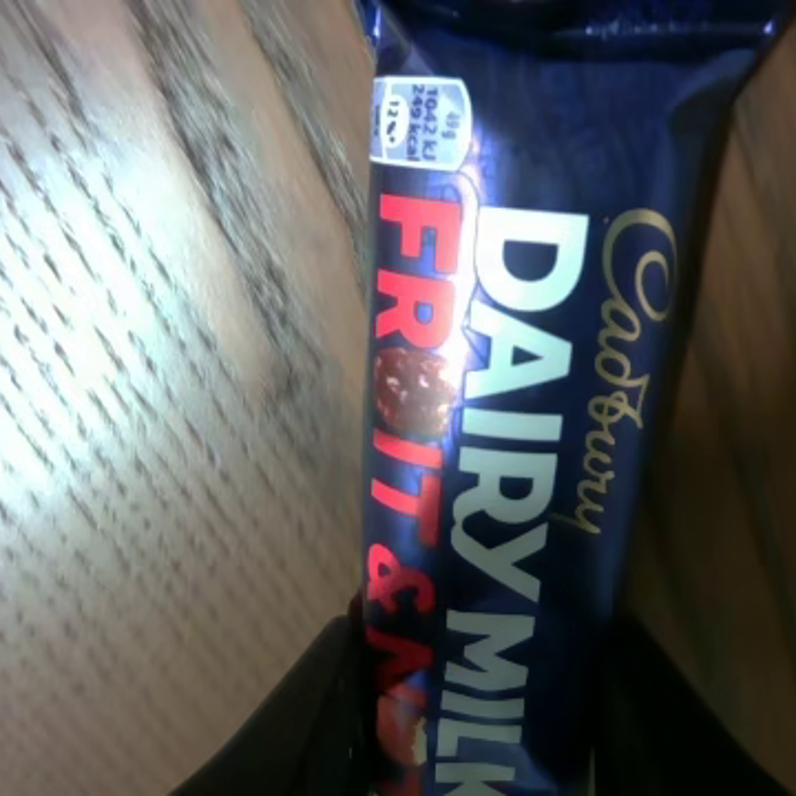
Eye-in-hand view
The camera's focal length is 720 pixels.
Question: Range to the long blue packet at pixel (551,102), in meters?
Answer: 0.064

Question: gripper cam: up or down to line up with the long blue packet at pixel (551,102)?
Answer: up

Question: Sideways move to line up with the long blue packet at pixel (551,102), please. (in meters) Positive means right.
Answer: 0.008

